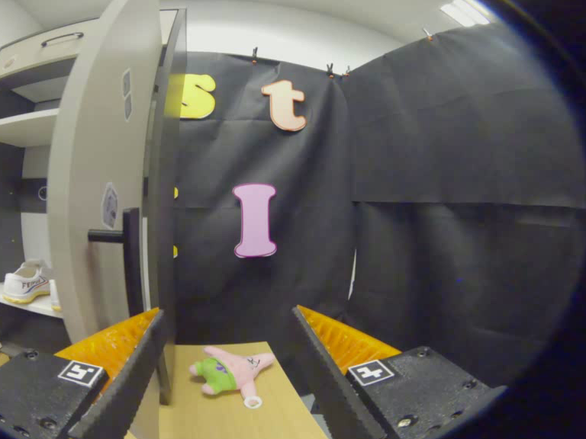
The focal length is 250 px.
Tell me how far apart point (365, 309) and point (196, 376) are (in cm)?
72.7

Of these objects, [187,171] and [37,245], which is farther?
[187,171]

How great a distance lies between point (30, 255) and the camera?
1.296 feet

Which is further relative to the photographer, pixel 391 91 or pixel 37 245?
pixel 391 91

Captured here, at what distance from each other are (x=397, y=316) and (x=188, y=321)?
0.826 metres

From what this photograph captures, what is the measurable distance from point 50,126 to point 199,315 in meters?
0.895

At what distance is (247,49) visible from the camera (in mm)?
866

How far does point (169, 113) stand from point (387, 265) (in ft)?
2.921

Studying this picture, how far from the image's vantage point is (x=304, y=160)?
975mm

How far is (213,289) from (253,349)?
32.3cm

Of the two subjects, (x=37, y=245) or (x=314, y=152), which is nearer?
(x=37, y=245)

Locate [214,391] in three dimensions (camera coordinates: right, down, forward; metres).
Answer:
(-0.175, 0.565, 0.509)

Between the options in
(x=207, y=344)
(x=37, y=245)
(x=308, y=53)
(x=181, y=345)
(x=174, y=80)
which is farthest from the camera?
(x=308, y=53)

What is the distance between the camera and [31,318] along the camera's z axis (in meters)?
0.355

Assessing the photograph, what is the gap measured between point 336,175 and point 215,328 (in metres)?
0.878

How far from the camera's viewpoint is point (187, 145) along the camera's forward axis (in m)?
0.822

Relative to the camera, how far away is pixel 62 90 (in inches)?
13.49

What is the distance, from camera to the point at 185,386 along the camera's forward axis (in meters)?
0.522

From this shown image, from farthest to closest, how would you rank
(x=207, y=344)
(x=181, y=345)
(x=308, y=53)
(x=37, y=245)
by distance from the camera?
1. (x=308, y=53)
2. (x=207, y=344)
3. (x=181, y=345)
4. (x=37, y=245)

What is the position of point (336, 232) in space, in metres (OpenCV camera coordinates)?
(0.189, 0.059, 1.026)

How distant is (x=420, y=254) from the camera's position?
759 mm

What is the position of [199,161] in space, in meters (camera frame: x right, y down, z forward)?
(-0.343, -0.250, 0.844)

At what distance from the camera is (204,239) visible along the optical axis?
85.5 cm
